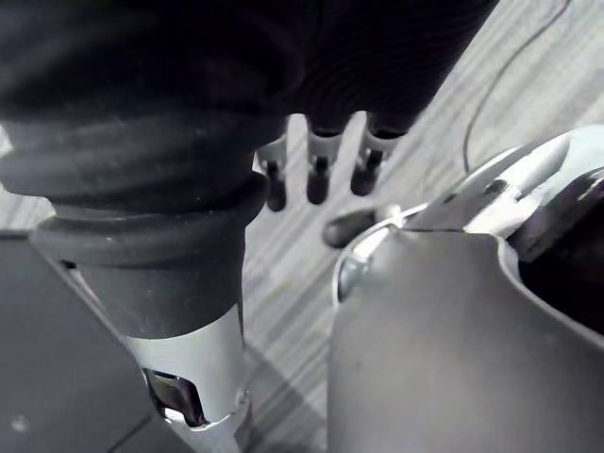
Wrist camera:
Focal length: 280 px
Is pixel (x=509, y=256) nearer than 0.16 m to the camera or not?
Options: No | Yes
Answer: Yes
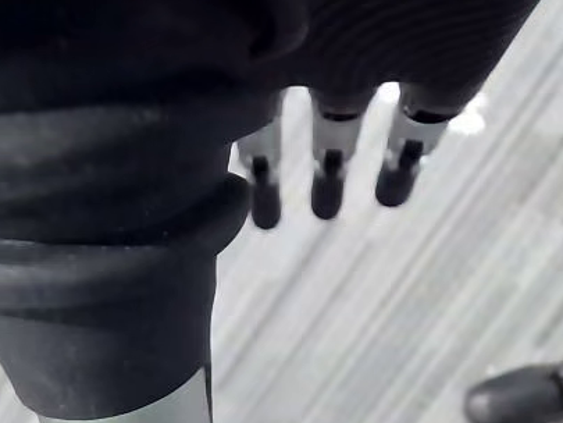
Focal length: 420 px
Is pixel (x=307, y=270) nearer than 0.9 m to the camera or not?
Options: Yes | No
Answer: Yes
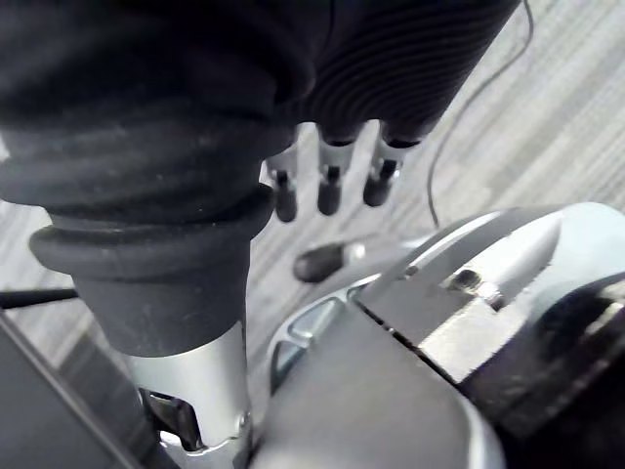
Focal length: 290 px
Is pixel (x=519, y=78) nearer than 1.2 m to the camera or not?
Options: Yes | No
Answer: Yes
